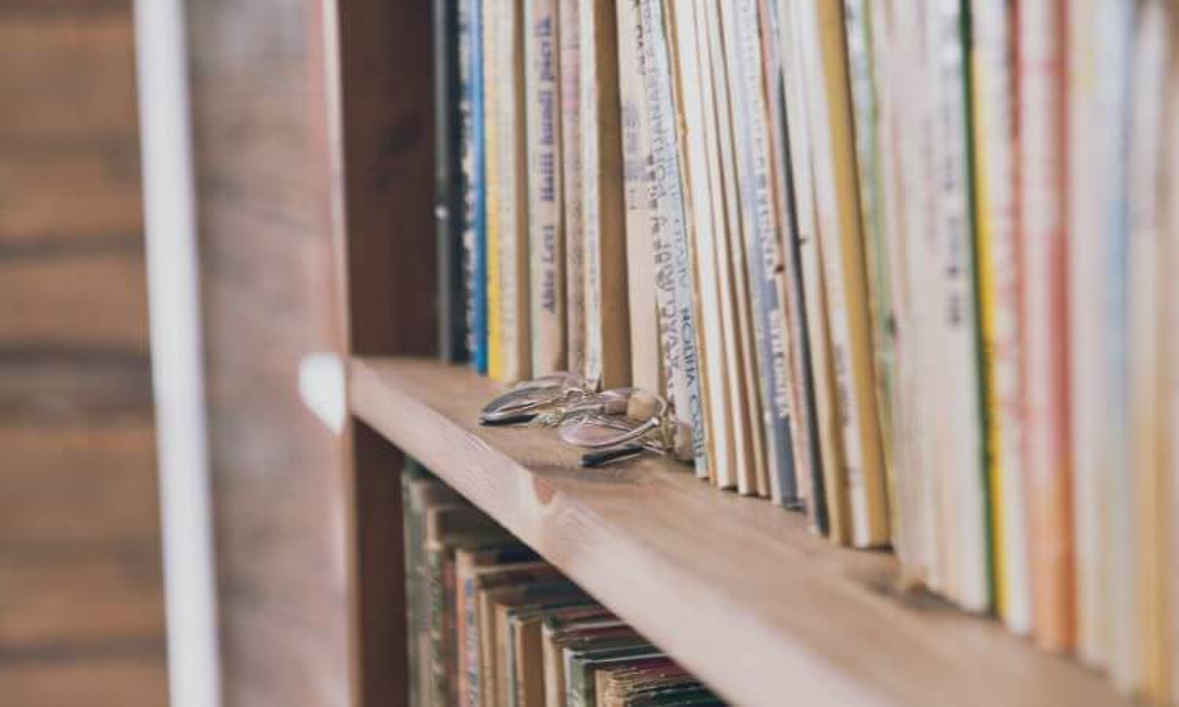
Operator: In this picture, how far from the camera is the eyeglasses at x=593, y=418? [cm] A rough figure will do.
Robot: 121 cm.
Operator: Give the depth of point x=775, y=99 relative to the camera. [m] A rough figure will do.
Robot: 1.04 m.
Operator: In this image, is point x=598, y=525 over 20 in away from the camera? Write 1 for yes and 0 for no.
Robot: 1
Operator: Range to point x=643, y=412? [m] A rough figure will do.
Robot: 1.20 m.
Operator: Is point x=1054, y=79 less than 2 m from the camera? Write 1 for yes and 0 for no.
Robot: 1
